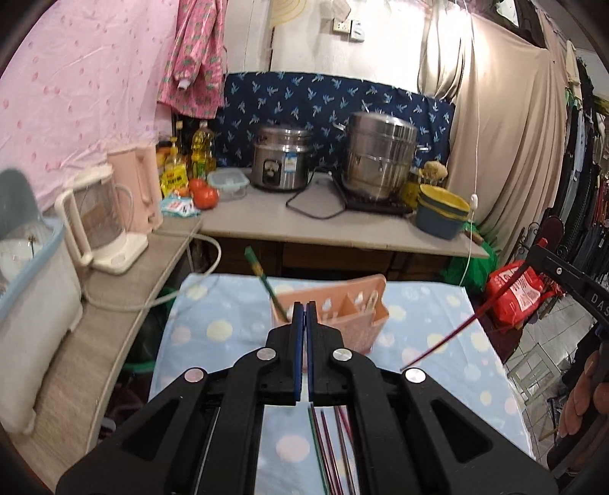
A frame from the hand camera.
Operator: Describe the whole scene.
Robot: A gripper reaches toward a table covered with a light blue polka-dot cloth, where a pink basket and several chopsticks lie. Behind it, a cluttered kitchen counter holds metal cookers, bottles, tomatoes and stacked bowls. Curtains hang on the walls, and many clothes hang on the right.
Operator: How far is the point at x=336, y=131 from me, looking through this camera? Write numbers in words.
Robot: one hundred four centimetres
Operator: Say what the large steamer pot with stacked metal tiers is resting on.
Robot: The steamer pot is resting on a flat black cooktop on the counter.
Operator: dist the pink utensil basket seen at x=358, y=305 to the green chopstick seen at x=263, y=278? Write numbers in words.
Robot: nineteen centimetres
Operator: Between the pink utensil basket seen at x=358, y=305 and the green chopstick seen at x=263, y=278, which is at greater depth?
Robot: the pink utensil basket
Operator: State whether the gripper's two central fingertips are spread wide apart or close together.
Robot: Close together
Operator: Is the point at x=457, y=245 more distant from the camera than 50 centimetres?
Robot: yes
